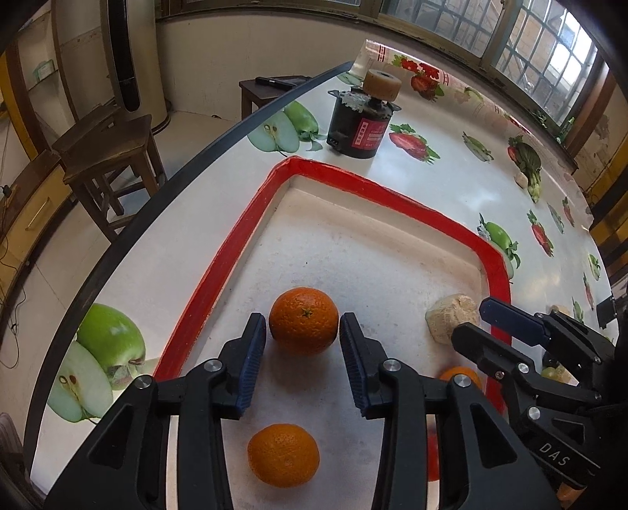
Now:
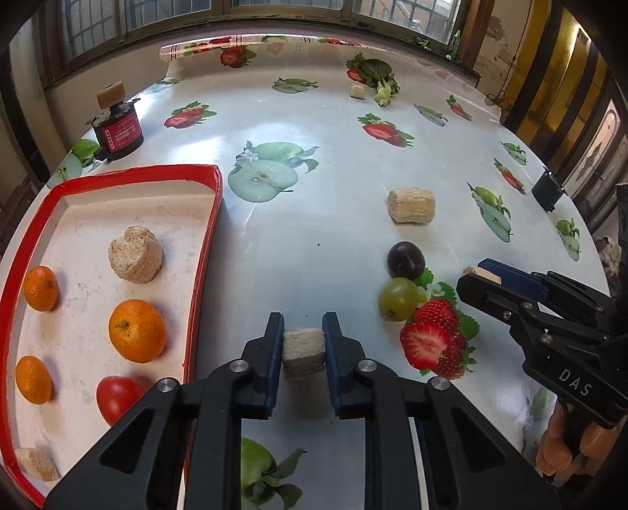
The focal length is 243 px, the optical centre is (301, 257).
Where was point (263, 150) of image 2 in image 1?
[491, 230]
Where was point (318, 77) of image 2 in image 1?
[489, 146]
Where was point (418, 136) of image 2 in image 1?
[554, 244]
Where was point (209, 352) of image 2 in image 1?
hidden
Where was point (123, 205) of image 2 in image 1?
[400, 238]
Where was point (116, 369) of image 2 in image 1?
hidden
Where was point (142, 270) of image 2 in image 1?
hidden
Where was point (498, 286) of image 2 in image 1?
moved
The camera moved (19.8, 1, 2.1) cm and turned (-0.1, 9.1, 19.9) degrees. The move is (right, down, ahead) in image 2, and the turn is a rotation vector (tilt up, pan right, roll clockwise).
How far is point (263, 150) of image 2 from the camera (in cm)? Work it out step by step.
In image 1: (491, 230)
Lens distortion: too large to triangulate
Depth ~ 22.5 cm
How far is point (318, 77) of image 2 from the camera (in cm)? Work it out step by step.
In image 1: (489, 146)
Lens distortion: too large to triangulate
Depth ~ 38.0 cm
